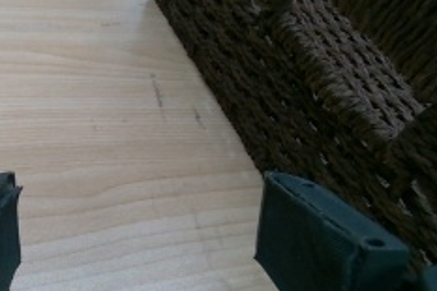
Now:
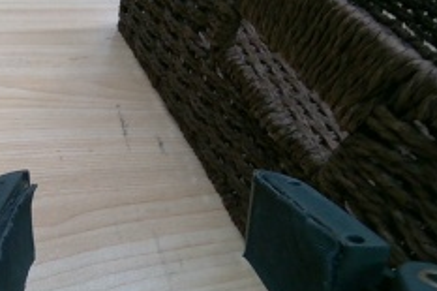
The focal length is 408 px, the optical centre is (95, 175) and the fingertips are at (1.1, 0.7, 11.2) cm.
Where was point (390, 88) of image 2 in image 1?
out of view
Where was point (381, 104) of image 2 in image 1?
out of view
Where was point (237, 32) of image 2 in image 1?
out of view
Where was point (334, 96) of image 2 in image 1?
[416, 64]
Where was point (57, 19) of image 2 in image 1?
out of view
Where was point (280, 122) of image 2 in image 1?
[341, 94]
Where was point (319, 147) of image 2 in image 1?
[390, 121]
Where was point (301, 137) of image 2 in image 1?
[364, 111]
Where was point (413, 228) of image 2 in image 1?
out of view
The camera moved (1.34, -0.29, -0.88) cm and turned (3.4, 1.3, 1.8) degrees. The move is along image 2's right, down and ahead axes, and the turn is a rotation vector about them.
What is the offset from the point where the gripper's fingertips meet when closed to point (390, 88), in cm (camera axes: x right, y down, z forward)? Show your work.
Same point in image 1: out of view, so can't triangulate
Depth ~ 11.7 cm
Right of the camera = (x - centre x) * depth / focal length = (390 - 95) * 11.7 / 408 = 8.5 cm
Down from the camera = (y - centre y) * depth / focal length = (88 - 175) * 11.7 / 408 = -2.5 cm
From the fingertips = (right, down, depth) - fingertips = (8.5, -2.5, 11.7) - (1.1, 0.7, 11.2) = (7.4, -3.2, 0.5) cm
If I closed now, would that point be between the fingertips? no
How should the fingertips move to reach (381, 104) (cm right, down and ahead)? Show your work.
Same point in image 1: out of view, so can't triangulate
Depth ~ 12.1 cm
Right of the camera = (x - centre x) * depth / focal length = (381 - 95) * 12.1 / 408 = 8.5 cm
Down from the camera = (y - centre y) * depth / focal length = (104 - 175) * 12.1 / 408 = -2.1 cm
From the fingertips = (right, down, depth) - fingertips = (8.5, -2.1, 12.1) - (1.1, 0.7, 11.2) = (7.4, -2.8, 0.9) cm
If I closed now, would that point be between the fingertips? no
